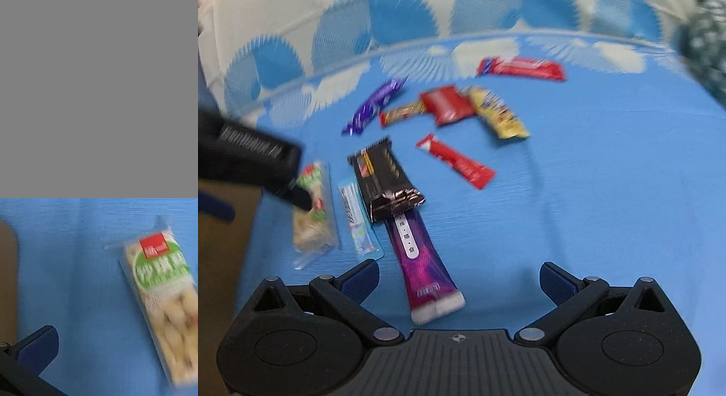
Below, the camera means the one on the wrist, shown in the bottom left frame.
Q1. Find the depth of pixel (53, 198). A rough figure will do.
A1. 0.24 m

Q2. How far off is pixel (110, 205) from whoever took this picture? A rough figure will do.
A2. 0.23 m

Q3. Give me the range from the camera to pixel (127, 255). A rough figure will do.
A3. 0.19 m

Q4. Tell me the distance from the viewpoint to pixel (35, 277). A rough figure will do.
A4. 0.24 m

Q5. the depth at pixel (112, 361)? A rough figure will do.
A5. 0.21 m

